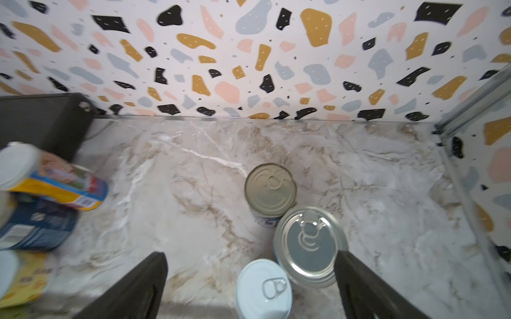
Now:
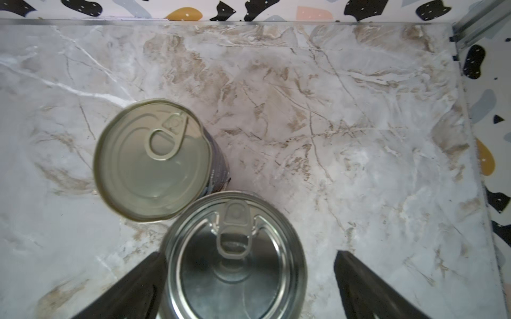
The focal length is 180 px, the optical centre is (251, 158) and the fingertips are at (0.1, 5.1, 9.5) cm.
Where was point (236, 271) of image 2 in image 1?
[312, 245]
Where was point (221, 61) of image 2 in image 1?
[282, 142]
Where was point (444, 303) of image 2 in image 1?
out of view
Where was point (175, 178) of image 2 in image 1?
[278, 199]
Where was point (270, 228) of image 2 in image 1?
[328, 225]
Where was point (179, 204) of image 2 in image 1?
[280, 211]
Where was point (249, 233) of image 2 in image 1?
[318, 226]
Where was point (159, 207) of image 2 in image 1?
[272, 211]
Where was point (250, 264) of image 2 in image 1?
[319, 242]
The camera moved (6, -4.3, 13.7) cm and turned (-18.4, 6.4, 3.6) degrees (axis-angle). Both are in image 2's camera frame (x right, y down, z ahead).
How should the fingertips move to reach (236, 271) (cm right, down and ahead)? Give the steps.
In image 1: (312, 245)
Lens distortion: small
With the camera's turn undone = (312, 245) rotated by (18.4, -6.4, -3.6) degrees = (289, 177)
Shift in y = 177 - 271 = -94 px
Pixels from centre = 177 - 158 = 19 px
Depth = (focal length * move down - pixels from centre * move ahead) / shift = (180 * (-4.3) - 19 * 13.7) / (-94) = (-774 - 260.3) / (-94) = -1034.3 / (-94) = 11.0 cm
Right of the camera ≈ -1.0 cm
Down from the camera ≈ 6.5 cm
From the fingertips = (right, down, depth) - fingertips = (-1.0, 6.5, 11.0) - (0.1, 5.1, 9.5) = (-1.1, 1.4, 1.5) cm
Between the fingers? no
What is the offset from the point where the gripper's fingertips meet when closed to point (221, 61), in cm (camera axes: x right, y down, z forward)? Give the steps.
In image 1: (282, 142)
Lens distortion: small
With the camera's turn undone = (282, 142) rotated by (18.4, -6.4, -3.6) degrees = (260, 79)
Shift in x = 260 - 221 = 39 px
Pixels from centre = 260 - 251 = 9 px
Depth = (focal length * move right - pixels from centre * move ahead) / shift = (180 * 6 - 9 * 13.7) / 39 = (1080 - 123.3) / 39 = 956.7 / 39 = 24.5 cm
Right of the camera ≈ -4.1 cm
Down from the camera ≈ -12.3 cm
From the fingertips = (right, down, depth) - fingertips = (-4.1, -12.3, 24.5) - (0.1, 5.1, 9.5) = (-4.2, -17.4, 15.0) cm
Between the fingers? no
